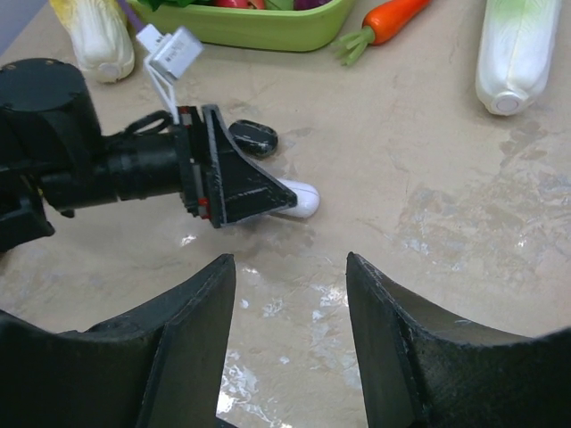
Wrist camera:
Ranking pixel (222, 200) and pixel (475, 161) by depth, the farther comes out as pixel (475, 161).
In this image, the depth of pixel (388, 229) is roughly 0.380 m.
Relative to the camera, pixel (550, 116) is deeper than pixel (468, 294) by 0.061 m.
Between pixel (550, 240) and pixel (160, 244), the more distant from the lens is pixel (160, 244).
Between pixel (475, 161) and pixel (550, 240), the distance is 0.110 m.
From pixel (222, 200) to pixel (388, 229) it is 0.186 m.
